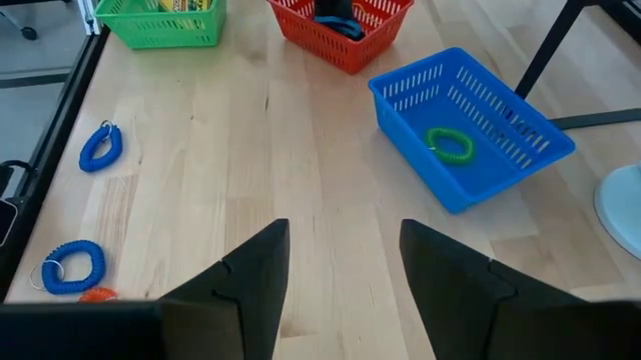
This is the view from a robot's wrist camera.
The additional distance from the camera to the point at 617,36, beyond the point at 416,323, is 17 centimeters.
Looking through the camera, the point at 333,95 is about 39 centimeters away.
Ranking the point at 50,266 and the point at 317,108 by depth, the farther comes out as the point at 317,108.
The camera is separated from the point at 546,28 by 44 centimeters.
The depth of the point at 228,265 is 7 centimeters.
